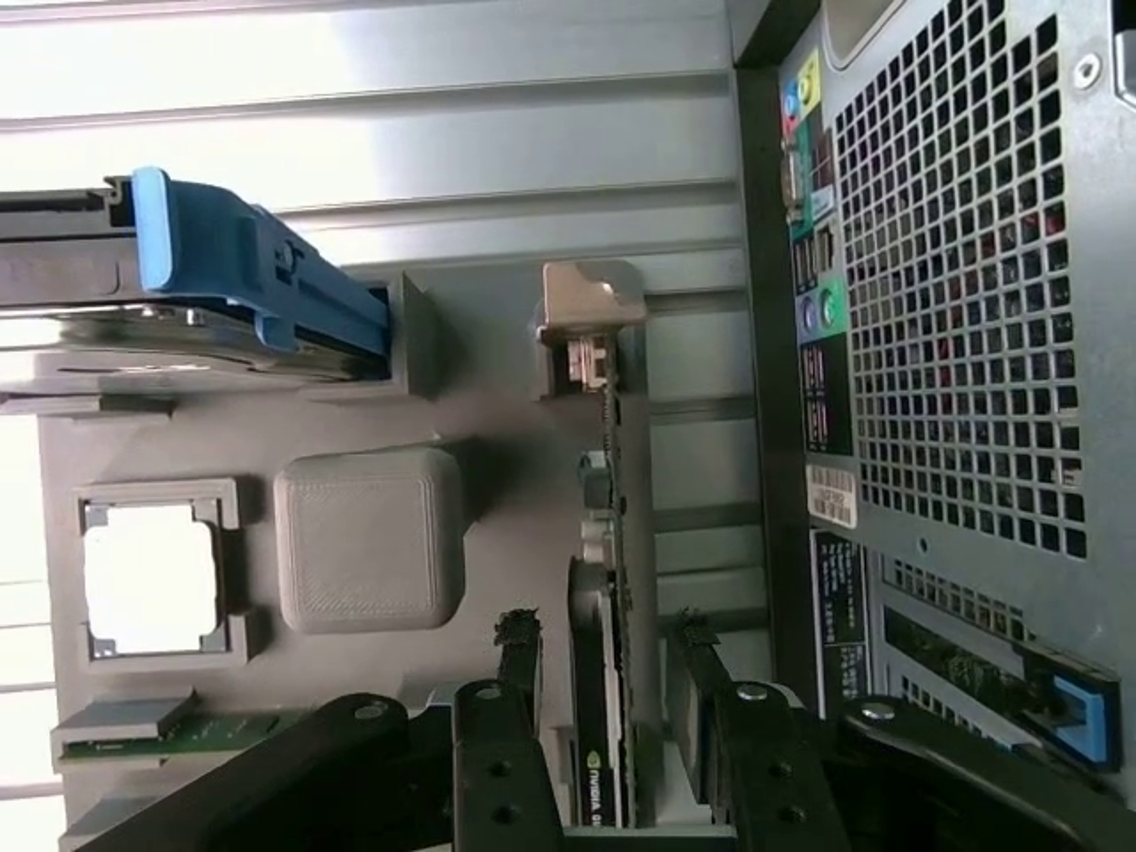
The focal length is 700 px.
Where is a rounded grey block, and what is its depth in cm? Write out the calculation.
Position in the image: (370, 538)
Edge pixels: (277, 545), (463, 535)
Apparent size = √((463 - 277)² + (545 - 535)²) = 186 px
Physical size ≈ 3.0 cm
Depth = focal length × physical size / apparent size = 700 × 3.0 / 186 = 11.3 cm
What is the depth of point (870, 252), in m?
0.188
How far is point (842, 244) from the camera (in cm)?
20.3
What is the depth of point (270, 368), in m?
0.163
